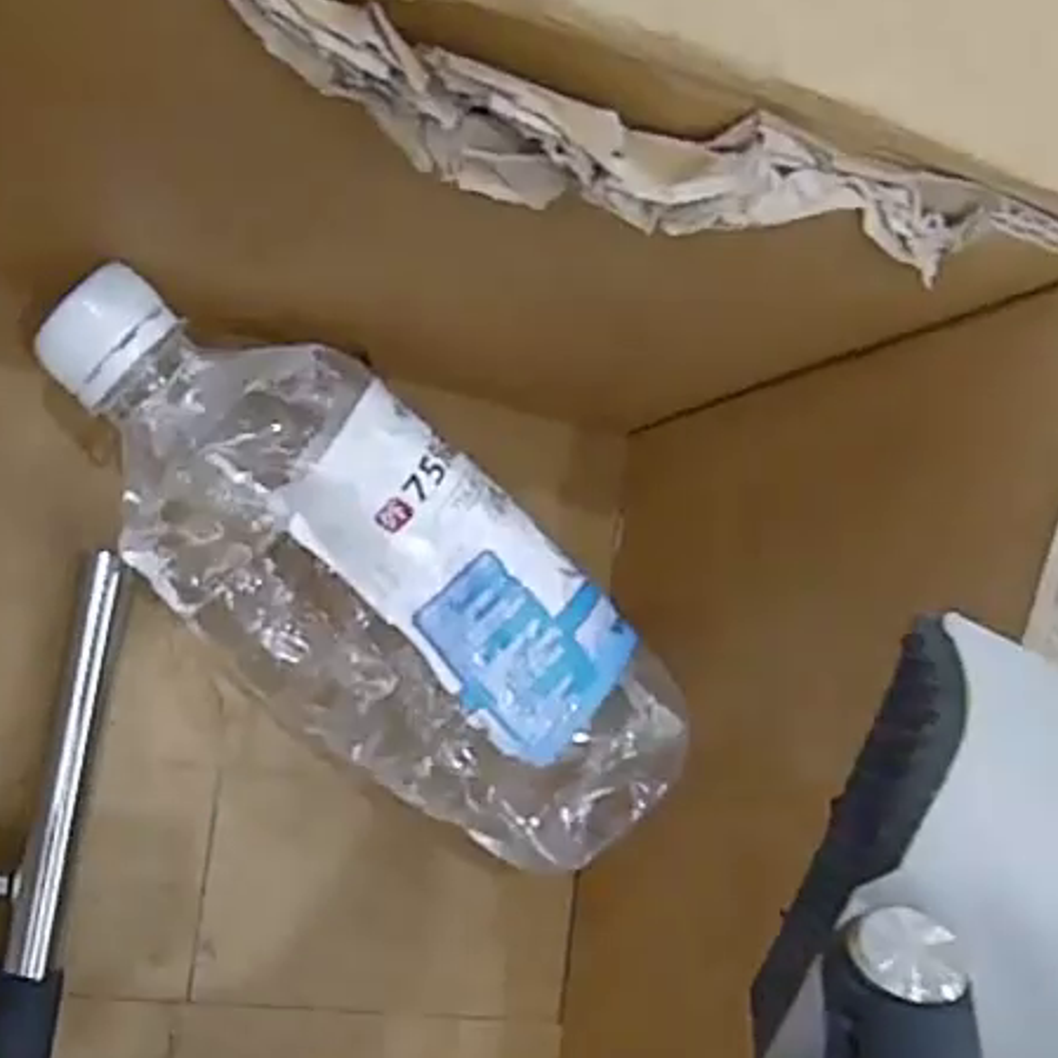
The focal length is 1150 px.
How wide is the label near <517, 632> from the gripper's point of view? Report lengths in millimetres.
39
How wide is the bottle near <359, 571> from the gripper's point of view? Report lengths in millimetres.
74
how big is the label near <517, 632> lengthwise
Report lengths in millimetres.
86
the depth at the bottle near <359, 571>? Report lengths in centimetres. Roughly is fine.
25
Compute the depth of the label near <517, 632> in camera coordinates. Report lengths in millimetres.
258
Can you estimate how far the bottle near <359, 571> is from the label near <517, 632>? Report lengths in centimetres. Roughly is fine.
4
